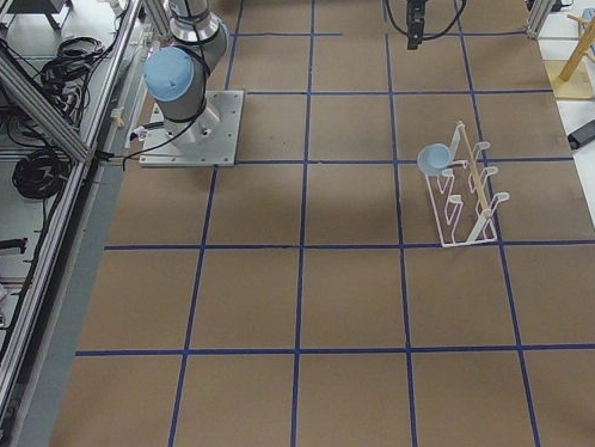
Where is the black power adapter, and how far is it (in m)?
(592, 129), 1.295 m
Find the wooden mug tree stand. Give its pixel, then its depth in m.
(574, 75), 1.398 m
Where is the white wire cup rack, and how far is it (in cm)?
(464, 208), 111.1 cm
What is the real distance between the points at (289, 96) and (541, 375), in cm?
94.9
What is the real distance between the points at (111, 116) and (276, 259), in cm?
162.0
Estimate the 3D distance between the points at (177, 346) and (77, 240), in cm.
130.1
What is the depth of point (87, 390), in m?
0.909
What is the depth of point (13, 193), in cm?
187.3
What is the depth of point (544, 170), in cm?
115.8
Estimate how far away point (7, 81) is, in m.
1.531
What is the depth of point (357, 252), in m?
1.055
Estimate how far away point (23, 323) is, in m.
1.617
